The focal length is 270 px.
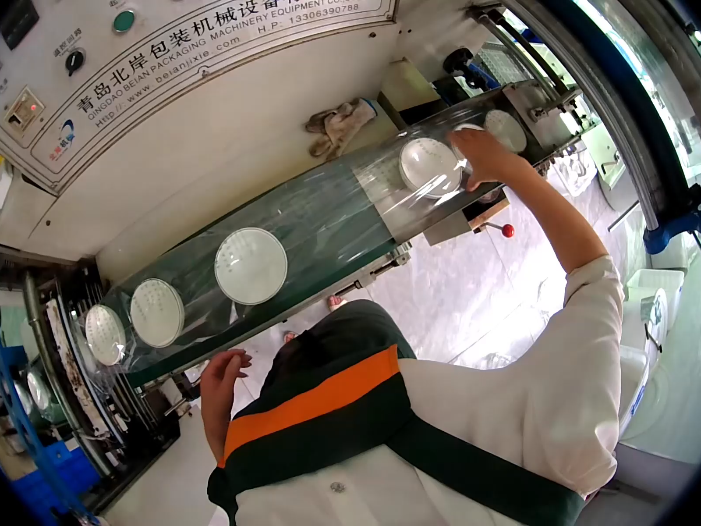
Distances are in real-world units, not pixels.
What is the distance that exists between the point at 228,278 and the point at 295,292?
0.358 ft

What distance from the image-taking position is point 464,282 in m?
1.381

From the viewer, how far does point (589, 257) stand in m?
0.254

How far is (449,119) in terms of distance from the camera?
455 millimetres

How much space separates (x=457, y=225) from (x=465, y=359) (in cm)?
104.8

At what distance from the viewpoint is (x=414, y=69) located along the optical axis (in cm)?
55.5

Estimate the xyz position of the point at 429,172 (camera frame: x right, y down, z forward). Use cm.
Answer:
(14.4, -16.3, 45.5)

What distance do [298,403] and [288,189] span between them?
0.330 m

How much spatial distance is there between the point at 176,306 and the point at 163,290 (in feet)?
0.125

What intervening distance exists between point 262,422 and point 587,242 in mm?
447

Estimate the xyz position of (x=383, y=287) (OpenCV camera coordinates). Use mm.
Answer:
(163, 123, 1348)

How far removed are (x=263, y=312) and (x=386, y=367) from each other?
0.236 m

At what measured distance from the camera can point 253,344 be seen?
1243 mm

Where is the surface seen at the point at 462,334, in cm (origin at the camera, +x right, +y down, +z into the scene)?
(60.7, 39.3, 134.5)

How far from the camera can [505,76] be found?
1.331 m

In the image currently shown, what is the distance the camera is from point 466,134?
40.6 centimetres

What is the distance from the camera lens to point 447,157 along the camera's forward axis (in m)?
0.446

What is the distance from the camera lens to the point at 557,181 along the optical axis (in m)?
1.058

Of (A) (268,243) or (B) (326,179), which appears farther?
(B) (326,179)
